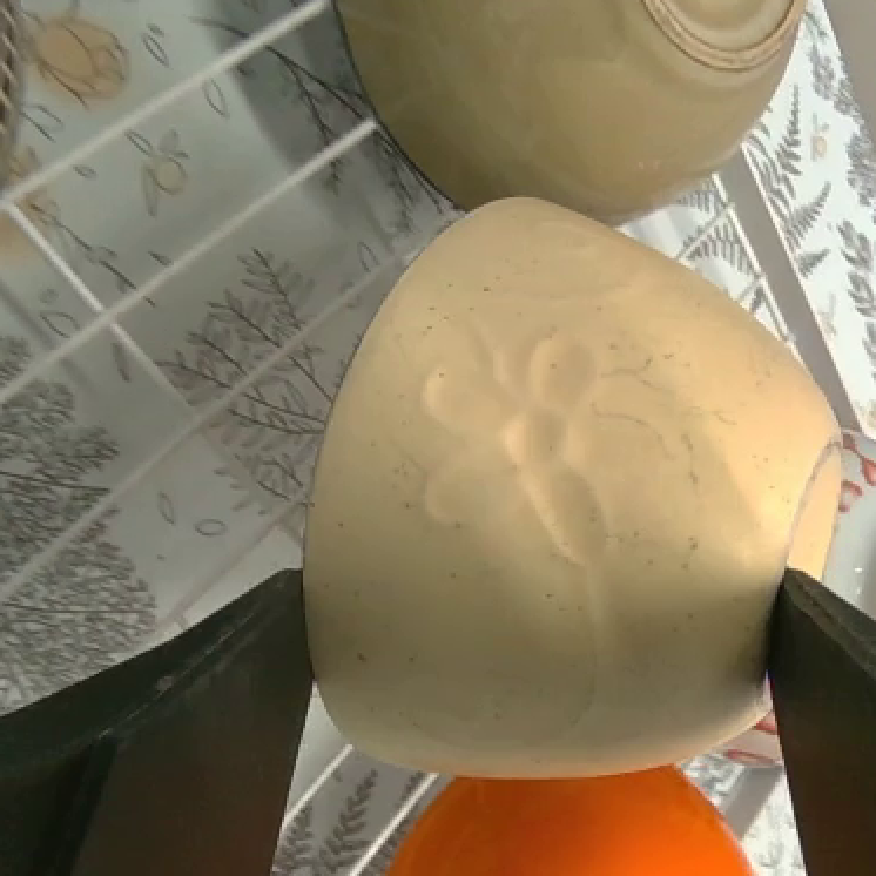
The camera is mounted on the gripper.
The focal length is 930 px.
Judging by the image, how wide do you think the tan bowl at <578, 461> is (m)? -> 0.070 m
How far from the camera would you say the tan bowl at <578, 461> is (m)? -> 0.132 m
